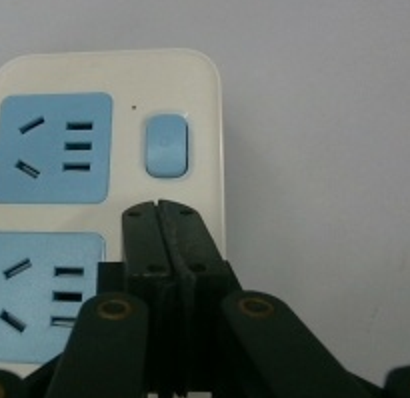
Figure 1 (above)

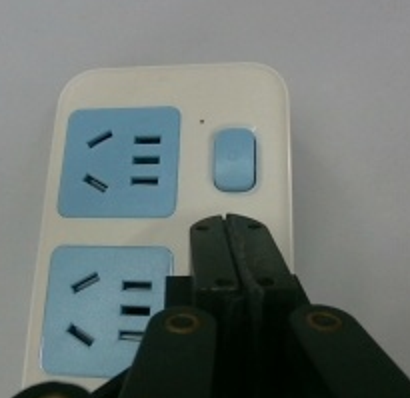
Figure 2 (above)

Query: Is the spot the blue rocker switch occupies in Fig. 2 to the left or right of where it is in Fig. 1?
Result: right
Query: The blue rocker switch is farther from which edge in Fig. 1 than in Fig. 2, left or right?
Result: right
